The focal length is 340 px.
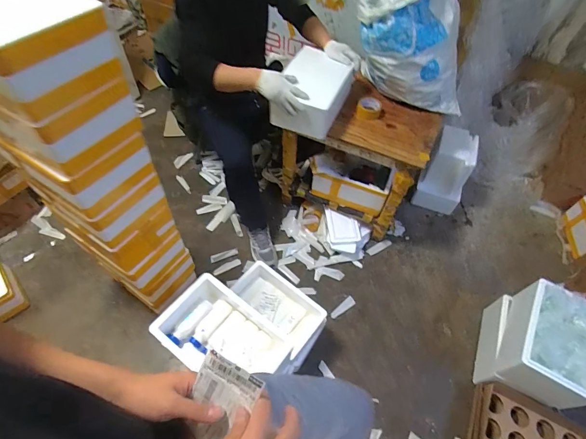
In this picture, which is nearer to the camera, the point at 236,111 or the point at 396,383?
the point at 396,383

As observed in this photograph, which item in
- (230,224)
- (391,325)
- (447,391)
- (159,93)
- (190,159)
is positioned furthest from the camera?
(159,93)

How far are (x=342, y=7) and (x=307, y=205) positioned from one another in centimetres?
91.1

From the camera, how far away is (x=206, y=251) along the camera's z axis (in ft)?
5.422

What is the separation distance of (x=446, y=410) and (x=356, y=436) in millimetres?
893

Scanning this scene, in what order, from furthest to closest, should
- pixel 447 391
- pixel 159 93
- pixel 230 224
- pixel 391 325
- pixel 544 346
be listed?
pixel 159 93 → pixel 230 224 → pixel 391 325 → pixel 447 391 → pixel 544 346

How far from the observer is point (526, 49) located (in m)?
1.833

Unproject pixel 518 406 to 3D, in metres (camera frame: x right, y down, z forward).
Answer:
(0.815, 0.675, 1.213)

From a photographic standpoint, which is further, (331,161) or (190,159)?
(190,159)

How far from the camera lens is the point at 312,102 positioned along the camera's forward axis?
109.7 centimetres

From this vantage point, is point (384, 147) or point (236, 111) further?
point (236, 111)

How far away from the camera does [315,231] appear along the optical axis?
1.676 meters

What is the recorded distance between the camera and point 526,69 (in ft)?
6.179

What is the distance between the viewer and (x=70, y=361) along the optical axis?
38.7 centimetres

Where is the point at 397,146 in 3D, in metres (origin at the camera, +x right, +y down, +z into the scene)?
(0.374, -0.261, 1.198)

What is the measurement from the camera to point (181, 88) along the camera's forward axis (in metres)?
1.435

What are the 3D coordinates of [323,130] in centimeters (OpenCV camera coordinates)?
(11.2, -32.5, 122.5)

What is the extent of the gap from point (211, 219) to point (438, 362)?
1195 millimetres

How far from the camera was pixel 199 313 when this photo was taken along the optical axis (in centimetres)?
100.5

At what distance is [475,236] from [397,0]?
45.58 inches

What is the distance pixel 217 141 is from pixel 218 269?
2.082 feet

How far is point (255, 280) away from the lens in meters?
1.306

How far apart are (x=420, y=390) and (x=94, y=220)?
4.158 feet
